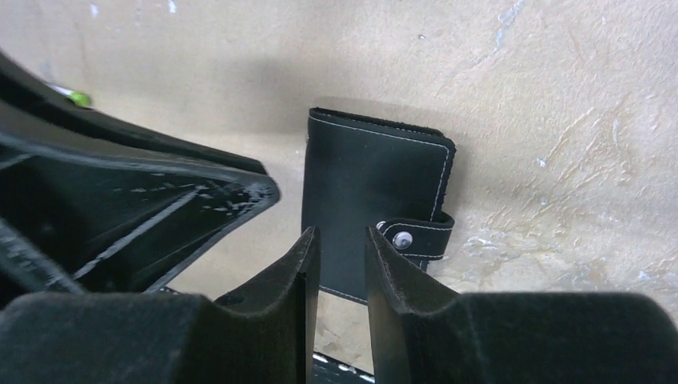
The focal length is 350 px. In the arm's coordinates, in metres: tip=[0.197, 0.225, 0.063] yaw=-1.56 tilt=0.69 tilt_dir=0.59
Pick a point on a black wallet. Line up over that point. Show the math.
Black wallet: at (377, 160)
Going straight down, the gripper lands at: (371, 206)
Offset right in the picture ≈ 0.003 m
Offset up in the picture ≈ 0.025 m
Picture right, in the arm's axes = (cos(yaw), sin(yaw)) = (cos(-1.56), sin(-1.56)) = (0.011, -1.000)
Picture up, in the arm's axes = (-sin(yaw), cos(yaw)) = (1.000, 0.011)
Move = offset right × picture right + offset up × picture up = 0.003 × (0.011, -1.000) + 0.025 × (1.000, 0.011) = (0.025, -0.003) m
New position = tip + move = (0.197, 0.225) + (0.025, -0.003) = (0.222, 0.222) m
Distance to move = √(0.025² + (-0.003)²) = 0.025 m
Already lined up (within 0.02 m)? 0.025 ≥ 0.02, so no
